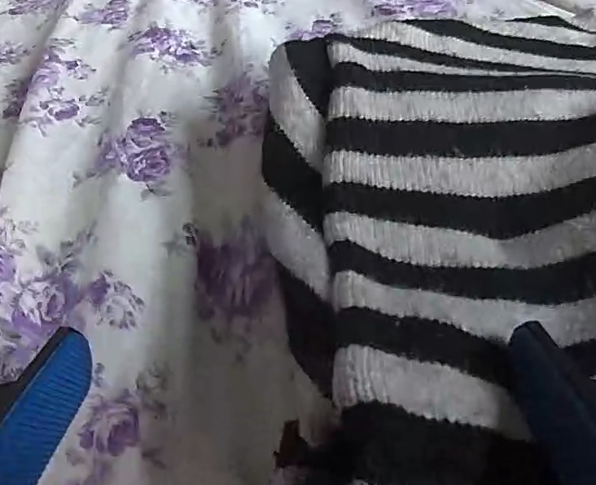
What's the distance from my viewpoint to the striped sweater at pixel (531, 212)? 140 mm
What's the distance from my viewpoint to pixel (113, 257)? 171 mm
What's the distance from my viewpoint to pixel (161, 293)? 163 mm
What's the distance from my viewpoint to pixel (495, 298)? 123 mm
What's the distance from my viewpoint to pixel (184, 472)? 123 mm
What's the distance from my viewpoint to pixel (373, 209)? 140 mm
